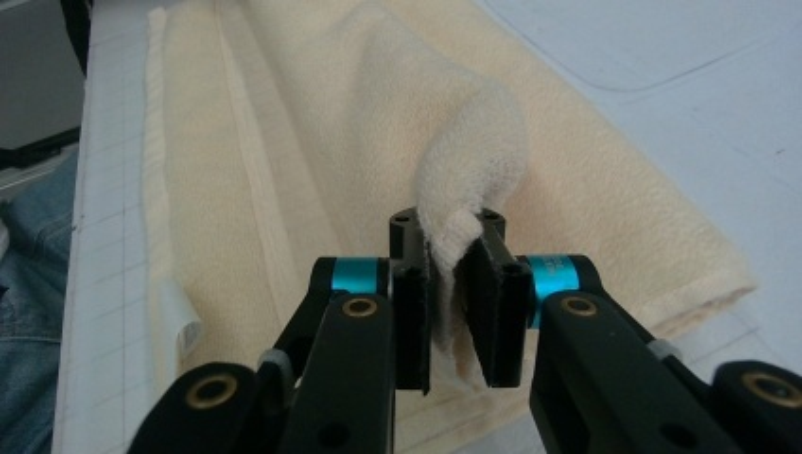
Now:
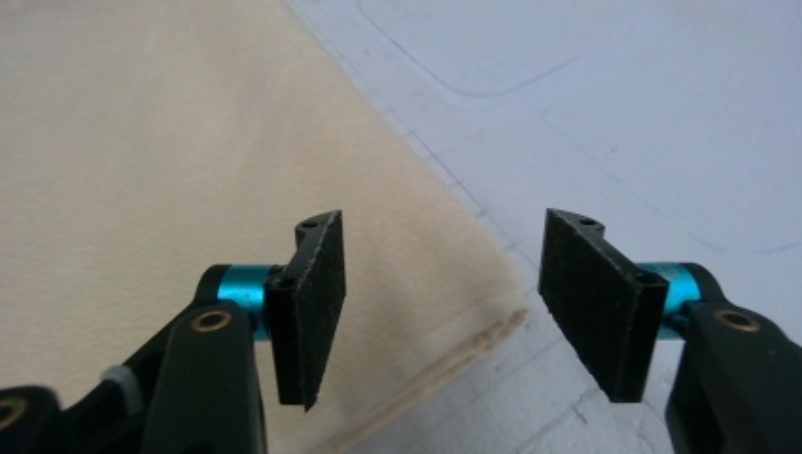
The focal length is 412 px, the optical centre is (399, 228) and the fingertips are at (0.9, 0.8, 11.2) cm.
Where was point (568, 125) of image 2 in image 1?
[721, 125]
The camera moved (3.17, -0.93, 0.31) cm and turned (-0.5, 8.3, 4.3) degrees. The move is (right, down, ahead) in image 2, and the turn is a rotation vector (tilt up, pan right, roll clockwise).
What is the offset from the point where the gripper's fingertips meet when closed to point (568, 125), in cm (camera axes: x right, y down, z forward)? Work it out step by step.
Same point in image 1: (721, 125)
Lens distortion: small
Without the rotation = (721, 125) rotated by (0.5, -8.3, -4.3) degrees = (627, 111)
Parallax in x = 627 − 568 = 59 px
Pixels from centre = 627 − 399 = 228 px
Depth = (focal length × move right − pixels from centre × move ahead) ÷ parallax = (412 × 3.17 − 228 × 0.31) ÷ 59 = (1306.04 − 70.68) ÷ 59 = 1235.36 ÷ 59 = 20.9 cm
Right of the camera = (x − centre x) × depth ÷ focal length = (568 − 399) × 20.9 ÷ 412 = 8.6 cm
Down from the camera = (y − centre y) × depth ÷ focal length = (125 − 228) × 20.9 ÷ 412 = -5.2 cm
Offset = (right, down, depth) − fingertips = (8.6, -5.2, 20.9) − (0.9, 0.8, 11.2) = (7.7, -6.0, 9.7) cm
Between the fingers? no
